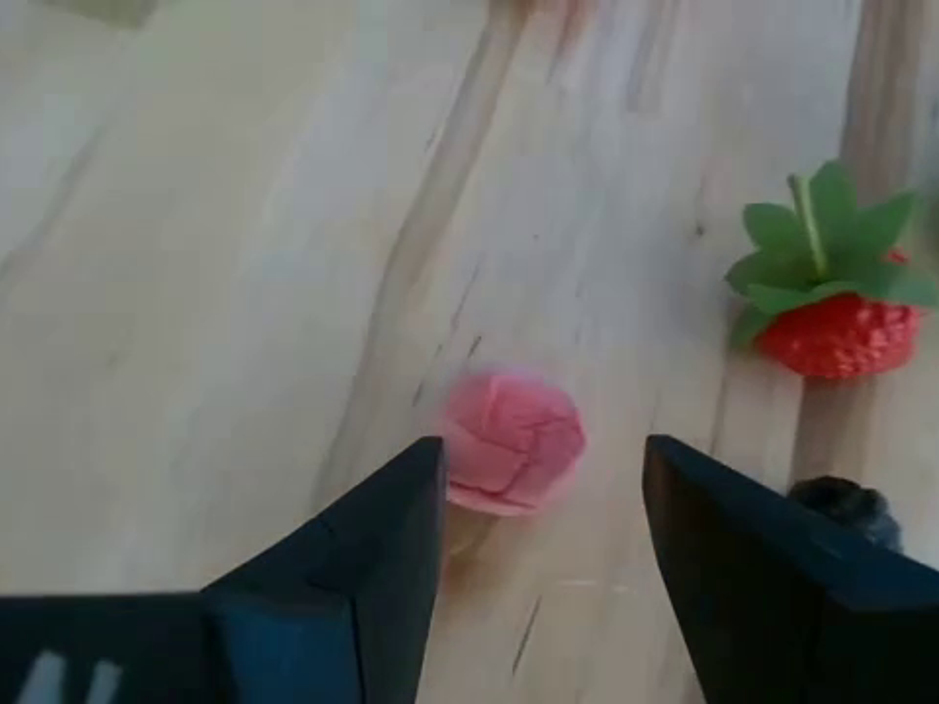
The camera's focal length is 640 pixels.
**Would light from a torch held at the pink ball have to travel left or right across the picture to reach the strawberry @ (x=836, y=292)?**
Right.

**To switch this shot from landscape to portrait, suppose you rotate it a quarter turn to the left, counterclockwise. Would the strawberry @ (x=836, y=292) then sit below or above the pink ball?**
Above.

